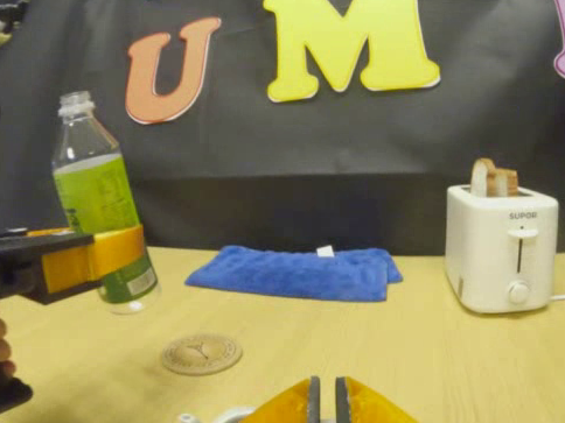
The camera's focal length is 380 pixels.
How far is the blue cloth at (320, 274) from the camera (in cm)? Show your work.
Actual span ≈ 36.9 cm
Endpoints: (194, 271), (401, 276)
Span in pixels = √((401 − 194)² + (276 − 271)²) = 207 px
Distance = focal length × actual span ÷ span in pixels = 380 × 36.9 ÷ 207 = 67.7 cm
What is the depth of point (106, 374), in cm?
34.3
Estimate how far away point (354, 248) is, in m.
0.81
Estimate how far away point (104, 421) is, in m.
0.26
